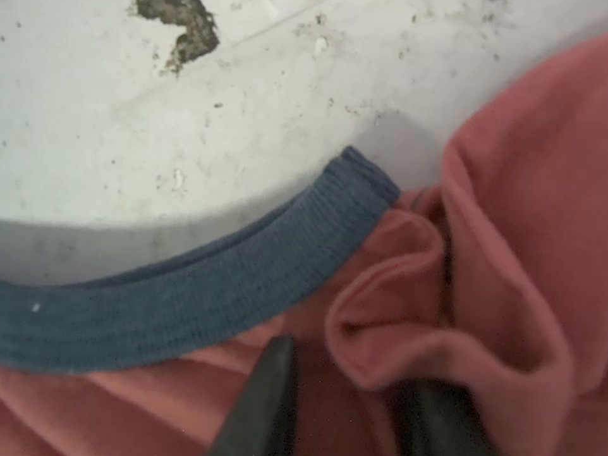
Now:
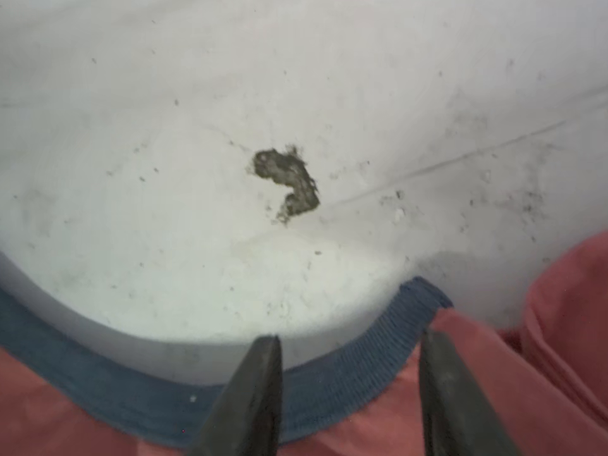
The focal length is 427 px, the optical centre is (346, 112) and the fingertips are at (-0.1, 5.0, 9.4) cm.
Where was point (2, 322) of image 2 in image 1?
out of view
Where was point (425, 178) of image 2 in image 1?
out of view
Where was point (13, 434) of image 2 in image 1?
out of view
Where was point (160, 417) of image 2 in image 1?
out of view
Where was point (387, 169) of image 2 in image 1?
out of view
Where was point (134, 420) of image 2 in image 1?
out of view
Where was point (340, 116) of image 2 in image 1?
out of view
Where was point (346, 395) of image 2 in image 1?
[247, 304]
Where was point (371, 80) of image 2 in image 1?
out of view
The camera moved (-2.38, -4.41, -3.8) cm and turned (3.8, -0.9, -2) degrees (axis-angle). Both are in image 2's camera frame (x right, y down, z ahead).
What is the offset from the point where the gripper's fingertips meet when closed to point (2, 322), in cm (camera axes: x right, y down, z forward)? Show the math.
Match in image 1: out of view, so can't triangulate
Depth by eye ≈ 18.0 cm
Right of the camera ≈ -14.6 cm
Down from the camera ≈ 8.3 cm
From the fingertips = (right, down, depth) - fingertips = (-14.6, 8.3, 18.0) - (-0.1, 5.0, 9.4) = (-14.5, 3.3, 8.6) cm
Would the fingertips close on that exact spot? no
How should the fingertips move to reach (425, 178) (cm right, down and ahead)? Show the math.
Match in image 1: out of view, so can't triangulate
Depth by eye ≈ 15.4 cm
Right of the camera ≈ 2.8 cm
Down from the camera ≈ 2.2 cm
From the fingertips = (right, down, depth) - fingertips = (2.8, 2.2, 15.4) - (-0.1, 5.0, 9.4) = (2.9, -2.8, 6.0) cm
Would the fingertips close on that exact spot? no
